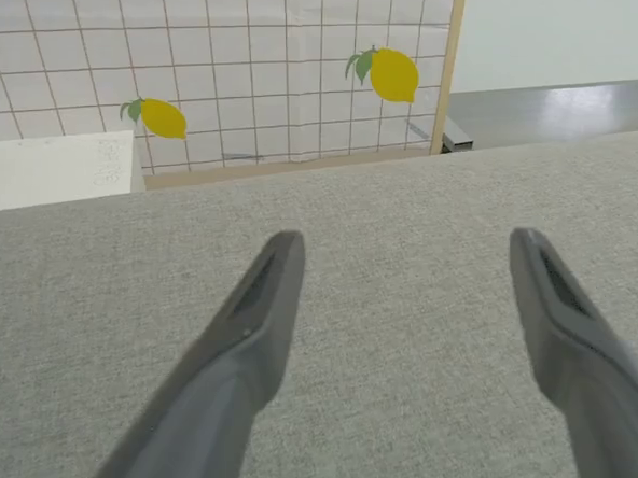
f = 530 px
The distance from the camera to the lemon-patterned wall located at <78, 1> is 0.621 meters.
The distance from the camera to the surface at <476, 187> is 0.272 meters.
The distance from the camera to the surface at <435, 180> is 0.278 meters.
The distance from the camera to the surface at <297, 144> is 0.810 meters.
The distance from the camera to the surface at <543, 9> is 0.944 meters.
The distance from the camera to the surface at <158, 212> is 0.256 meters.
